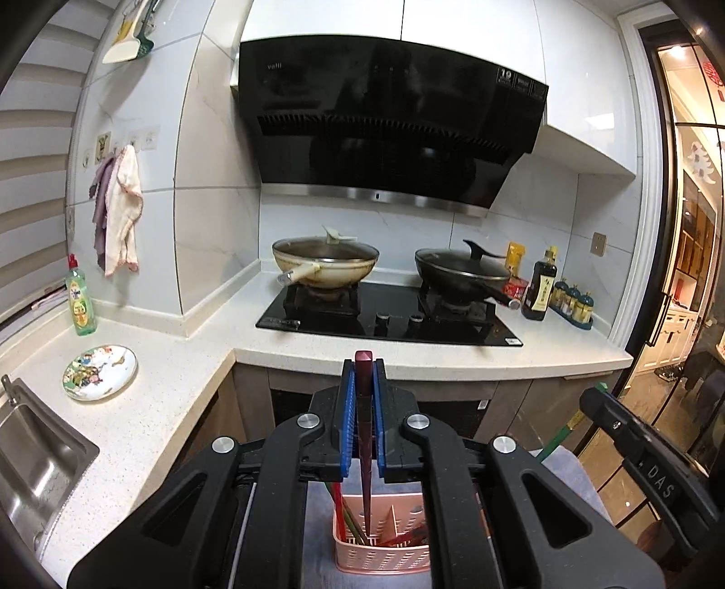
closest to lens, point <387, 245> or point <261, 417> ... Point <261, 417>.
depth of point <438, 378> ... 61.8 centimeters.
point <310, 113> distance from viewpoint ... 65.2 centimeters.
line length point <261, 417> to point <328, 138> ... 87.3 centimeters.
